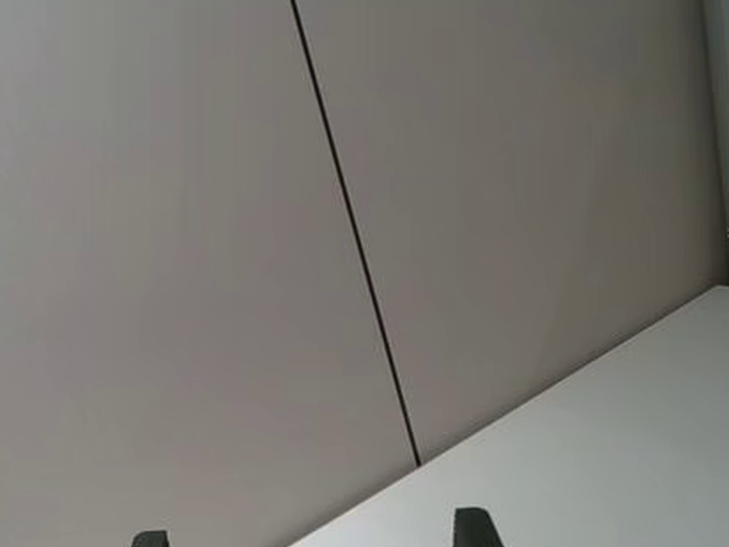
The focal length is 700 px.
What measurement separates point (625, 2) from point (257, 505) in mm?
557

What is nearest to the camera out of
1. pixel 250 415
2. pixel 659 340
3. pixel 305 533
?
pixel 250 415

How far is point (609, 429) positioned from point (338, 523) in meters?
0.238

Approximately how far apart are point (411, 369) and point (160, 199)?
25.9 centimetres

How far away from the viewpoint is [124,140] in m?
0.447

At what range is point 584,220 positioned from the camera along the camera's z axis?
689 mm

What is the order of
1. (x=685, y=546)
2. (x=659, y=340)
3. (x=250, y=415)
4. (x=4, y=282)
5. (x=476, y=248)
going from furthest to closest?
(x=659, y=340)
(x=476, y=248)
(x=250, y=415)
(x=685, y=546)
(x=4, y=282)

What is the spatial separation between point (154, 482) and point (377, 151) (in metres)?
0.302

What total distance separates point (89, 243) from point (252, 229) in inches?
4.61

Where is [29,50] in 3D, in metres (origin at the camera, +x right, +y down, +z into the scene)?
(-0.204, -0.136, 0.410)

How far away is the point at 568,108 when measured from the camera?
2.161 feet

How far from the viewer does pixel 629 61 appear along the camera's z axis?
692 millimetres

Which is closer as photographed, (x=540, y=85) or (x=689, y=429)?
(x=689, y=429)

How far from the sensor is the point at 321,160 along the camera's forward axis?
1.740ft

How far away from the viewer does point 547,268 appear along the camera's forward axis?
2.204 feet

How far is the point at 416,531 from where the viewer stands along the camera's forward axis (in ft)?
1.711

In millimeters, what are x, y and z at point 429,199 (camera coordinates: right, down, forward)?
(52, -61, 588)

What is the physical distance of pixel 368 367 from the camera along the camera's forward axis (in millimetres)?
573

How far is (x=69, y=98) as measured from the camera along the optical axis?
0.426 meters

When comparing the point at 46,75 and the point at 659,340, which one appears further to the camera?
the point at 659,340

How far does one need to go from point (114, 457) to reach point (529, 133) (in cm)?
44.0

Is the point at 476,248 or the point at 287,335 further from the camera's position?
the point at 476,248

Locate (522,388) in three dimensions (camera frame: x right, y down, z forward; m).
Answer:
(0.148, 0.109, 0.674)
